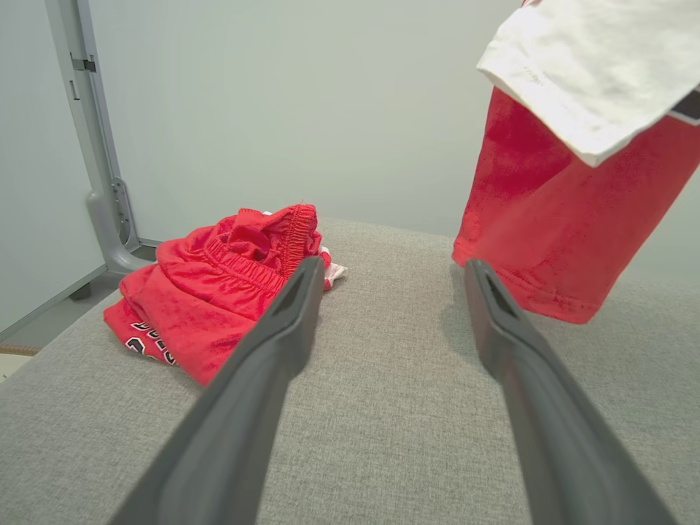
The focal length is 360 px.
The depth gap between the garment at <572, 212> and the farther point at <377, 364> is 0.05 m.
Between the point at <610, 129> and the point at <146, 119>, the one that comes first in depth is the point at <610, 129>.
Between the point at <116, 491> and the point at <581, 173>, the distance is 0.31 m.
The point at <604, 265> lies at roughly 0.22 m from the camera.
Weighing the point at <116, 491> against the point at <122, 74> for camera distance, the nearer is the point at <116, 491>.
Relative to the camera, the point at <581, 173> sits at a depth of 0.20 m.
